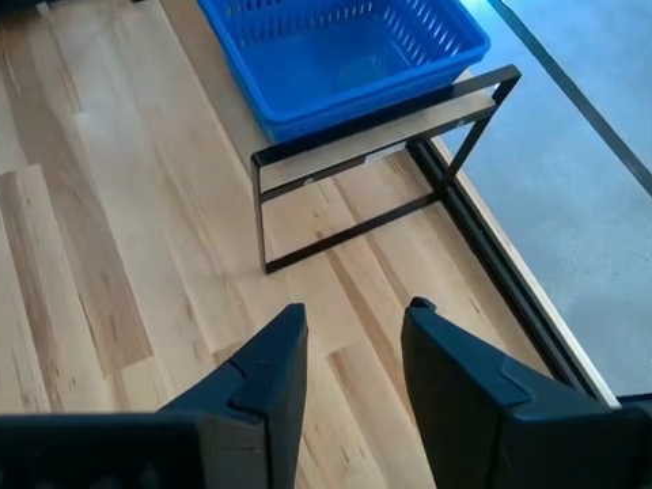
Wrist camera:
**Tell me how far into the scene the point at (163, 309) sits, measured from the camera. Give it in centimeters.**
39.6

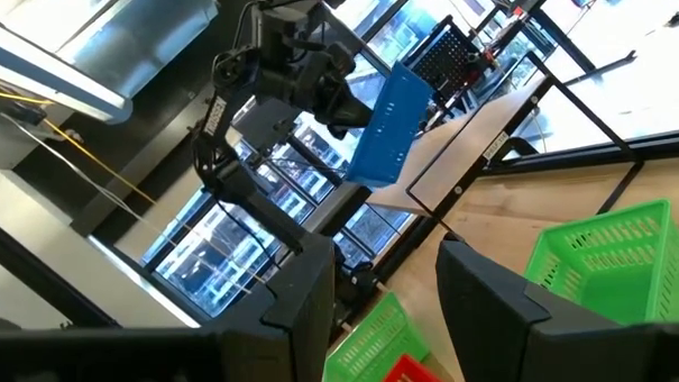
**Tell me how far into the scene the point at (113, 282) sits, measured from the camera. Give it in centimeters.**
311.3

